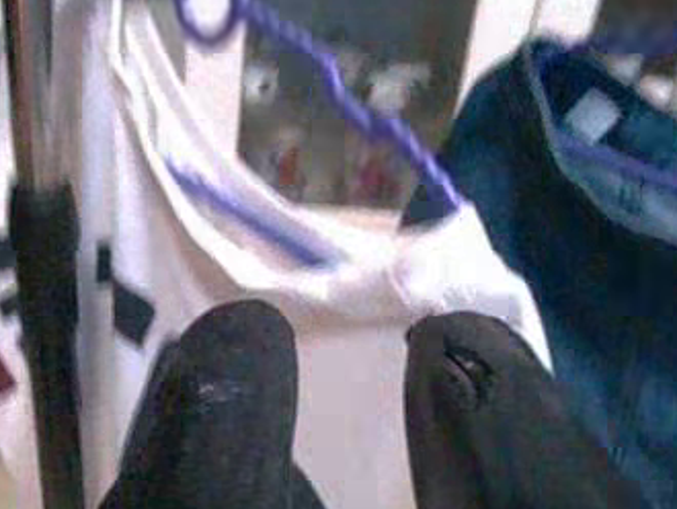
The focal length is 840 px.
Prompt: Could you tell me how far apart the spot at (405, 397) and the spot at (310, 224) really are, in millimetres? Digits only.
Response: 268

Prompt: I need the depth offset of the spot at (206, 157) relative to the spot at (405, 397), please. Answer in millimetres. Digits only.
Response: 307

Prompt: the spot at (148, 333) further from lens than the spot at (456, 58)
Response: No.

